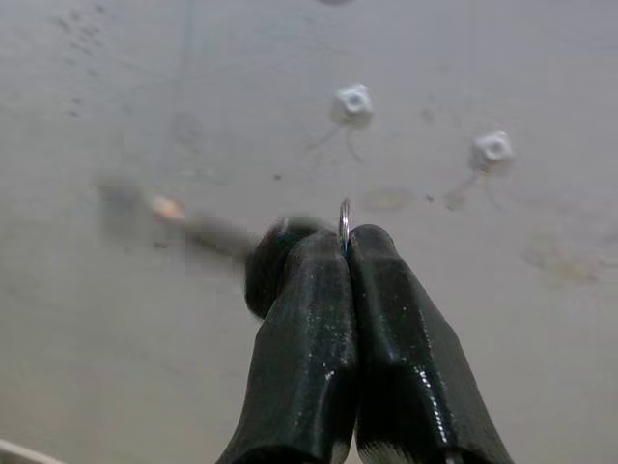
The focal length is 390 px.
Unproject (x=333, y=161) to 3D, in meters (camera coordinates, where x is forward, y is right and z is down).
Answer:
(0.628, 0.041, -0.106)

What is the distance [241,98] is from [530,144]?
450 millimetres

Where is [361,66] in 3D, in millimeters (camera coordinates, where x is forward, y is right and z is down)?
(592, 81, -245)

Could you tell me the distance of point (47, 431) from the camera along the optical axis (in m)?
0.893

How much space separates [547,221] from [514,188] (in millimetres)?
74

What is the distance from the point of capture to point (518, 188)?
1.929ft

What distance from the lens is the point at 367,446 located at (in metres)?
0.064

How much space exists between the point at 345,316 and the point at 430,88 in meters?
0.591

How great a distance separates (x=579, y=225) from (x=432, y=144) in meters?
0.253

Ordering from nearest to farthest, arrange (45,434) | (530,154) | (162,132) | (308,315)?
(308,315) → (530,154) → (162,132) → (45,434)

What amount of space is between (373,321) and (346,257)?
0.023m

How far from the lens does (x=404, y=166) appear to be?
0.610 m

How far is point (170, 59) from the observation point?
2.137 ft

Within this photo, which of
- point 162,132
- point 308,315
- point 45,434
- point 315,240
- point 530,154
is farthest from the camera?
point 45,434

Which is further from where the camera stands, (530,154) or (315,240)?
(530,154)

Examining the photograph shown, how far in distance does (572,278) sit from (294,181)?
463 mm

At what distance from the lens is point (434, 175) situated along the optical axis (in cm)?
60.5

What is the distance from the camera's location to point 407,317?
0.207ft

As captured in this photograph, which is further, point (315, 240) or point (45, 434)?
point (45, 434)

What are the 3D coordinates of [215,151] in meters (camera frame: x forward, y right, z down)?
(0.662, -0.157, -0.130)

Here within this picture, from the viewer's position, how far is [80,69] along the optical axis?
685 mm

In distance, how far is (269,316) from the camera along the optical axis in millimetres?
69

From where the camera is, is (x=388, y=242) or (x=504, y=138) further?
(x=504, y=138)
